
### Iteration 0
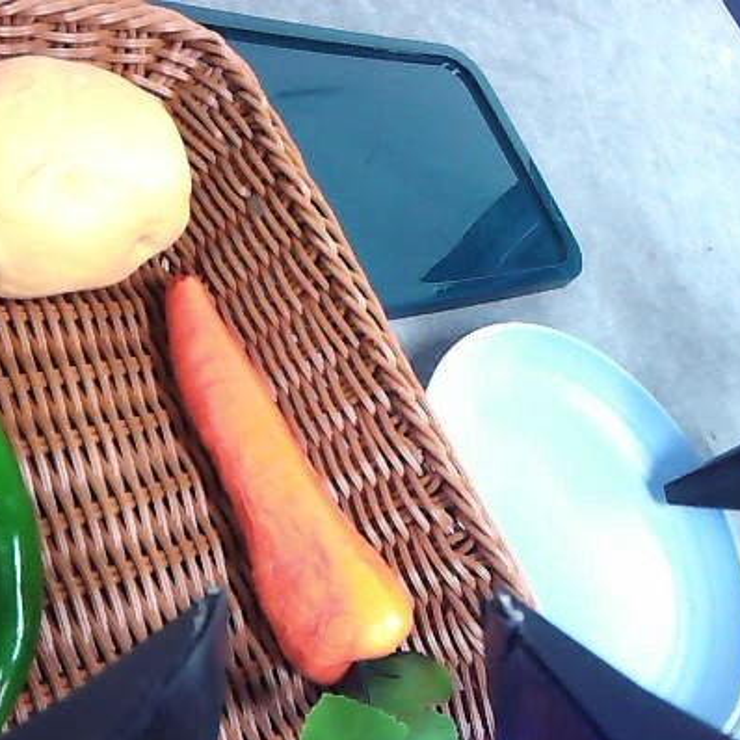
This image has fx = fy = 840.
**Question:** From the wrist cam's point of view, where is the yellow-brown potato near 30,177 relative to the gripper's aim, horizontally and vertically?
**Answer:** 8.8 centimetres to the left, 6.0 centimetres up


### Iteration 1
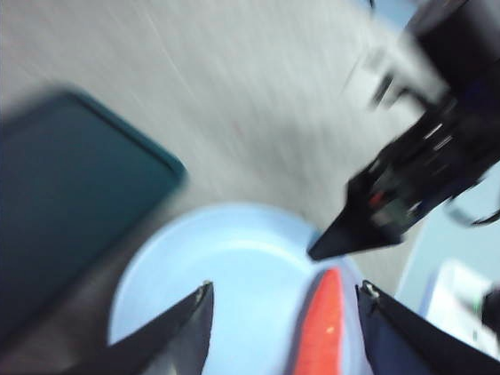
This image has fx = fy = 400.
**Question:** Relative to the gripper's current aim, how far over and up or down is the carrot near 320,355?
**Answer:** 2.7 centimetres to the right, 15.4 centimetres down


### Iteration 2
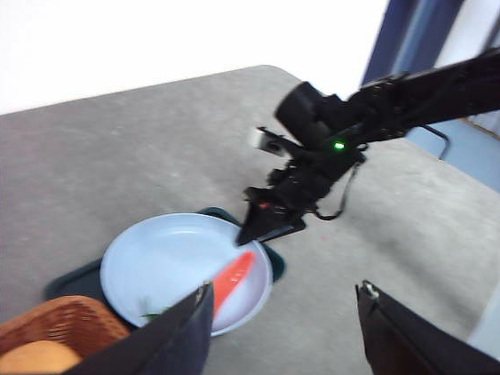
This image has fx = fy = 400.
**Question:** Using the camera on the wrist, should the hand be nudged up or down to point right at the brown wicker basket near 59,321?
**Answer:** down

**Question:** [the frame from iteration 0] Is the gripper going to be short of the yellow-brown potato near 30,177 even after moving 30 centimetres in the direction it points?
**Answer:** no

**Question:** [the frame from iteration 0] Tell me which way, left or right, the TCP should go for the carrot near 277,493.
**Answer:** left

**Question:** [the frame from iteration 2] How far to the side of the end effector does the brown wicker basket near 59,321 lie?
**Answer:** 22.4 centimetres to the left

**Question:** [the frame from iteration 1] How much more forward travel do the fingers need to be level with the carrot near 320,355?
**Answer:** approx. 15.5 centimetres

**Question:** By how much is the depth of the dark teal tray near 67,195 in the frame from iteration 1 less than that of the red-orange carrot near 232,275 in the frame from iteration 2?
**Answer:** 19.0 centimetres

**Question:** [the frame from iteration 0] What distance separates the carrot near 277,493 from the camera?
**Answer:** approx. 26.0 centimetres

